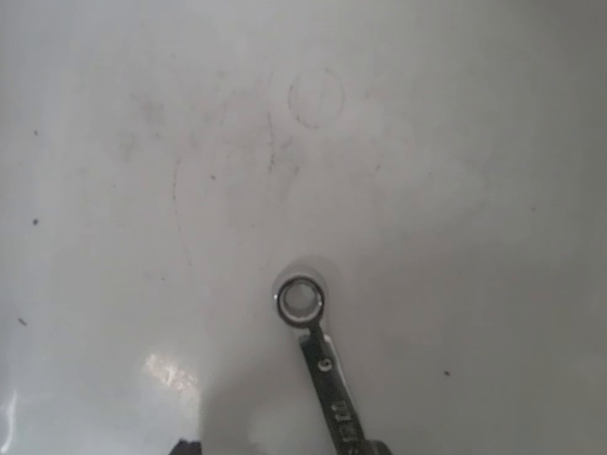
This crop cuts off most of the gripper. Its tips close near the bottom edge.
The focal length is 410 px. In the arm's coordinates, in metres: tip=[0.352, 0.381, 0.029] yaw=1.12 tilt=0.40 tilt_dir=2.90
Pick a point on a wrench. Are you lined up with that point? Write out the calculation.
Wrench: pixel (328, 376)
Spot straight below the gripper: (288, 430)
Gap right in the image ≈ 0.010 m
Gap up in the image ≈ 0.015 m
Image right, in the arm's axes = (cos(yaw), sin(yaw)) = (cos(1.12), sin(1.12)) = (0.436, 0.900)
Image up, in the arm's axes = (-sin(yaw), cos(yaw)) = (-0.900, 0.436)
Move = gap right · image right + gap up · image up = 0.010 · (0.436, 0.900) + 0.015 · (-0.900, 0.436) = (-0.009, 0.016) m
Target = tip + move = (0.352, 0.381) + (-0.009, 0.016) = (0.343, 0.397) m
Distance to move = √((-0.009)² + 0.016²) = 0.018 m
Lined up (within 0.02 m)? 0.018 < 0.02, so yes
